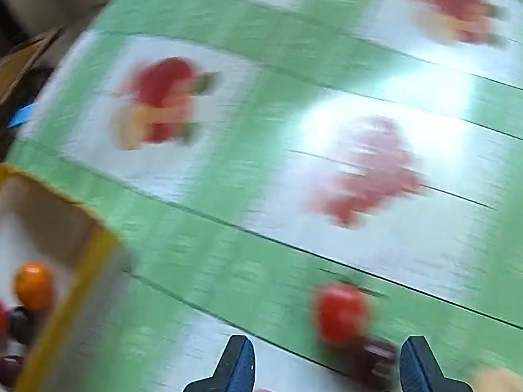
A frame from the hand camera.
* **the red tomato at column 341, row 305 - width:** 2.8 cm
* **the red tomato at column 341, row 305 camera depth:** 19.8 cm
